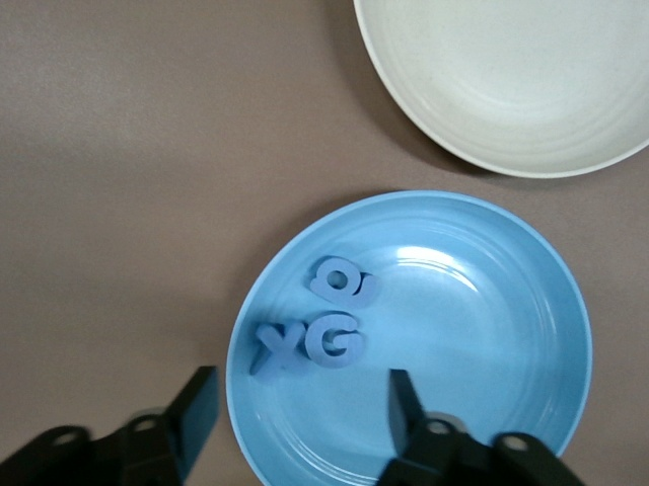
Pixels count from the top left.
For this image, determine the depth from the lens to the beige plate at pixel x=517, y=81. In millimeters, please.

209

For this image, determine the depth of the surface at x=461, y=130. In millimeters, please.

204

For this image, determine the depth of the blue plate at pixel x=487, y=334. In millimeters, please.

227

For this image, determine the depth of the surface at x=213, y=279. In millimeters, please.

216

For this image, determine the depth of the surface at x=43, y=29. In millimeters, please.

192

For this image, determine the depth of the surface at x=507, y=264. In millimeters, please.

215

